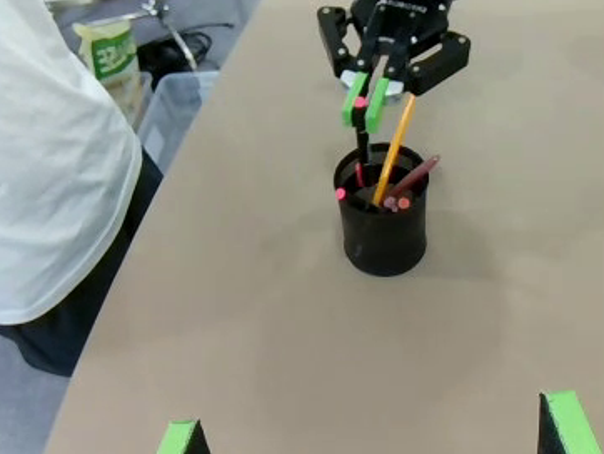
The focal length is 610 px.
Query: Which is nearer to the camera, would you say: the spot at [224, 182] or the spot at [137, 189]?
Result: The spot at [224, 182].
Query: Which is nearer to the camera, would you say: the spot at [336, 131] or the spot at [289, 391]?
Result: The spot at [289, 391].
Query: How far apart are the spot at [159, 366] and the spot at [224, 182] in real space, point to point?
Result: 22.2 cm.
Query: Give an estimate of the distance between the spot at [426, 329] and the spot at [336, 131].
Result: 27.0 cm.
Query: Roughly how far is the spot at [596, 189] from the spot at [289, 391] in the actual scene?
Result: 38.7 cm.
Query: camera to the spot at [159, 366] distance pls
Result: 55.6 cm.
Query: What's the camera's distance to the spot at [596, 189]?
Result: 60.1 cm.
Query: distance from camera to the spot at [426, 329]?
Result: 54.0 cm.
